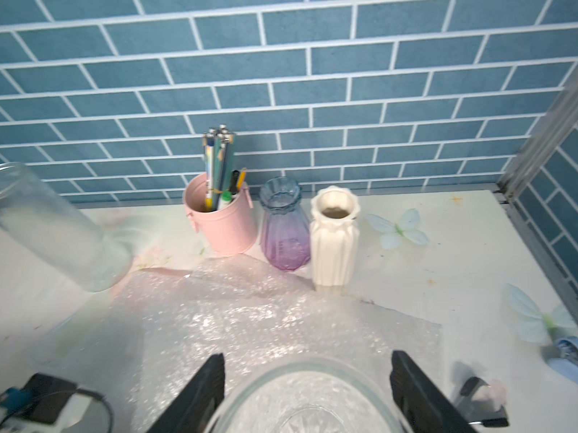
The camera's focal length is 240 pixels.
From where this photo was taken, how far away is the point at [179, 106]? Tell me briefly. -> The depth of the point at [179, 106] is 43.2 cm.
distance from camera to the point at [494, 373]? Use a full sentence. -> The z-distance from the camera to the point at [494, 373] is 30.4 cm.
closer one? the point at [110, 304] / the point at [449, 173]
Use a full sentence. -> Comparing the point at [110, 304] and the point at [449, 173], the smaller distance from the camera belongs to the point at [110, 304].
Estimate the camera's range to the point at [511, 141]. Use a full sentence. -> In this image, the depth of the point at [511, 141] is roughly 45.9 cm.
Give an estimate of the distance between the point at [30, 98] and the point at [494, 373]. Use a full sentence. -> Between the point at [30, 98] and the point at [494, 373], the distance is 81.0 cm.
What distance separates the point at [373, 276] from the camera? Use a full sentence. -> The z-distance from the camera to the point at [373, 276] is 40.5 cm.
Could you tell me how far apart the point at [179, 106] and the point at [449, 173] really are? Use a full sentence. -> The estimated distance from the point at [449, 173] to the point at [179, 106] is 55.2 cm.
